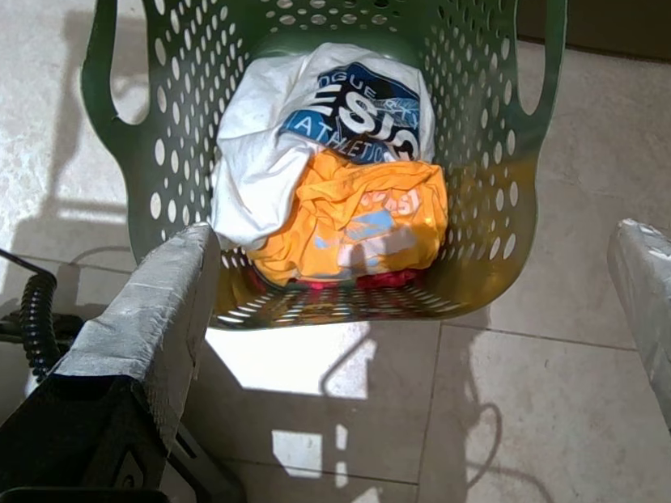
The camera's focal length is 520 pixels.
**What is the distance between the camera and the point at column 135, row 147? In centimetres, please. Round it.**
36

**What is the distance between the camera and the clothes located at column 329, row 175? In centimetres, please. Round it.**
50

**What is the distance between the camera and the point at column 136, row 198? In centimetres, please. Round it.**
36

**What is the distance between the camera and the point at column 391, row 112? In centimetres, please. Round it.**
52

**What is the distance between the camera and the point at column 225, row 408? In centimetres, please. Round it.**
64

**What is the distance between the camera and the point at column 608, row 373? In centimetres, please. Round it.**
64

